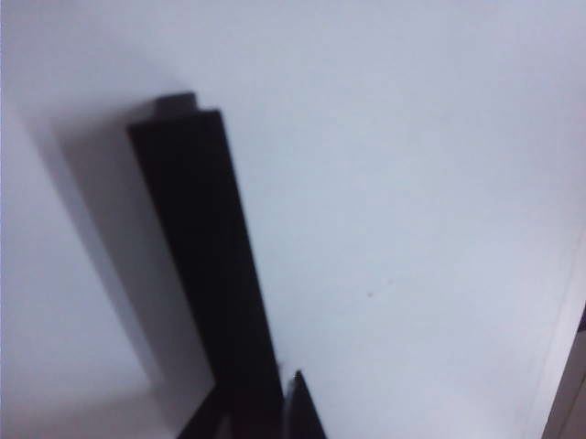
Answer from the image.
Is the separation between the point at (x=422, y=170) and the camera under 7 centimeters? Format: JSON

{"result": false}

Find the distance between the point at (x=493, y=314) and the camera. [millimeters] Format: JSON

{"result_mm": 130}

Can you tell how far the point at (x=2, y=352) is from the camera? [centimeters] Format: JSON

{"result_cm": 9.3}

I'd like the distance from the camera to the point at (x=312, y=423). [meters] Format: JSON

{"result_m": 0.079}

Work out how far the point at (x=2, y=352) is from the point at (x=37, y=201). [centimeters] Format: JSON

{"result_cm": 4.1}

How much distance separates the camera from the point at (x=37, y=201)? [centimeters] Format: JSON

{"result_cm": 7.7}

